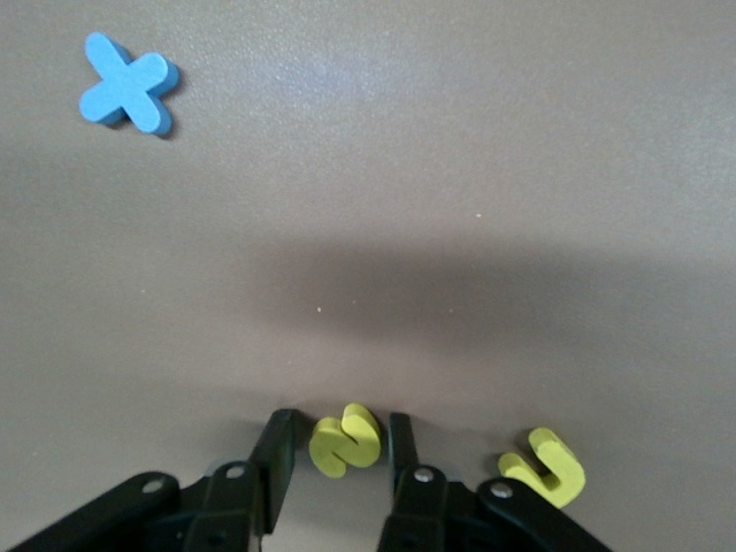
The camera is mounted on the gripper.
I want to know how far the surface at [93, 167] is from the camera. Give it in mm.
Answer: 142 mm.
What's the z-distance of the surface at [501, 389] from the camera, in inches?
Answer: 6.0 in.
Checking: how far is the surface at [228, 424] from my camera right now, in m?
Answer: 0.159 m.
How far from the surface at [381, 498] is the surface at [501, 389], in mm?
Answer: 61 mm.
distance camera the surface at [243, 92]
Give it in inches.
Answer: 5.3 in.
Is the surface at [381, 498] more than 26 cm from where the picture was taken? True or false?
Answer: False.
